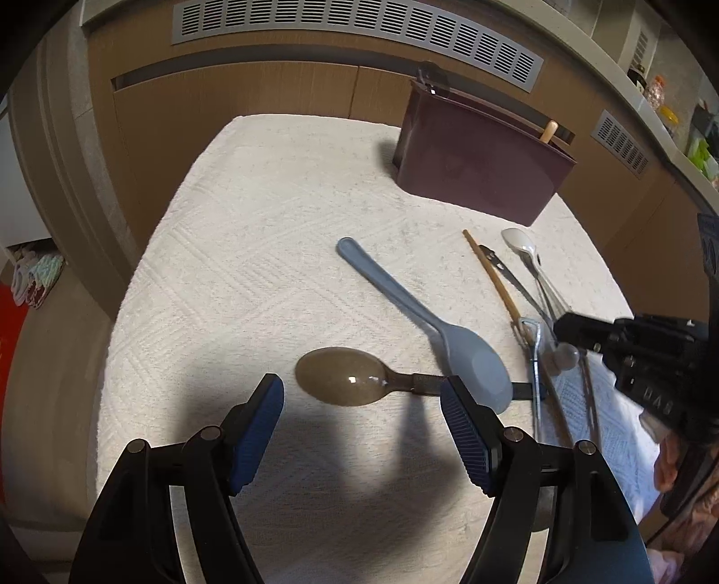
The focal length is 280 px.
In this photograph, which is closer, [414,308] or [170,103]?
[414,308]

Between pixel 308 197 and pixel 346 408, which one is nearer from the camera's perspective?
pixel 346 408

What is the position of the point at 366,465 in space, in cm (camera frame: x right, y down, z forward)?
(0.3, 7.9, 11.9)

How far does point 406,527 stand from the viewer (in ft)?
0.334

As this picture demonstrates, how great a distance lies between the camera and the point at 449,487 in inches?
4.59

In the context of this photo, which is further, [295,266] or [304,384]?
[295,266]

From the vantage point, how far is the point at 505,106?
1.130 feet

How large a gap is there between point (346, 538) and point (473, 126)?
299mm

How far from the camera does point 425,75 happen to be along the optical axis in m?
0.200

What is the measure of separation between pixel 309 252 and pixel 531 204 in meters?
0.251

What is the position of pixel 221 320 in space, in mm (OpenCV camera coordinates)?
(-80, 10, 146)

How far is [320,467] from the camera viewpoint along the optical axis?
4.50 inches

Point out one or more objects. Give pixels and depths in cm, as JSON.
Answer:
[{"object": "blue-grey rice paddle", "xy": [449, 332], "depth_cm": 15.4}, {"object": "brown translucent spoon", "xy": [343, 376], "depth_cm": 14.0}, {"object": "white textured cloth", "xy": [252, 269], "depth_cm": 17.1}]

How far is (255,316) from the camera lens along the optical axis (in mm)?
153

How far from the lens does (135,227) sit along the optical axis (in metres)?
0.481

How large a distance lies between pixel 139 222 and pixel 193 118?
0.307 m

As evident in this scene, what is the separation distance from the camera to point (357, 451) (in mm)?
122

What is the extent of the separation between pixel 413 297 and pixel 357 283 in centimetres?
3.8
